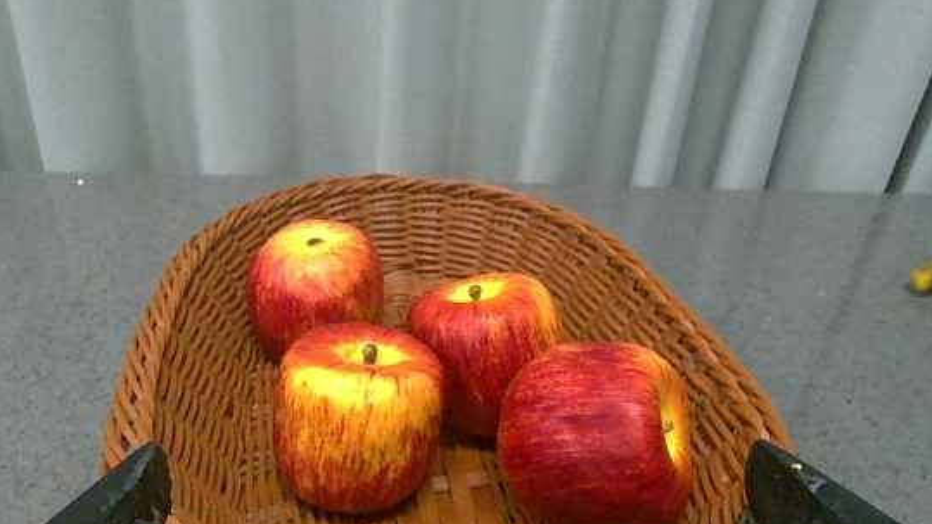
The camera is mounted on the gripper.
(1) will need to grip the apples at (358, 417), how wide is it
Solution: Close to 0.062 m.
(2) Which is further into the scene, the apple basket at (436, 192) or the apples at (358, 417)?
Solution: The apple basket is the more distant one.
